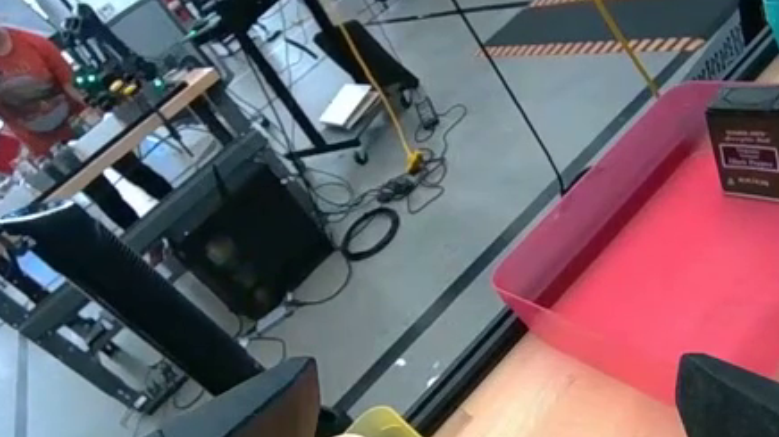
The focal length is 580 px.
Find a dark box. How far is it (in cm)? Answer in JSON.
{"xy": [756, 113], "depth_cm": 39.9}
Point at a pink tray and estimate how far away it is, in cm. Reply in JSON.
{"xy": [665, 270], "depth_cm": 44.4}
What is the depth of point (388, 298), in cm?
212.8
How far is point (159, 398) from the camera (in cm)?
254.2
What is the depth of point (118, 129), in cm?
230.7
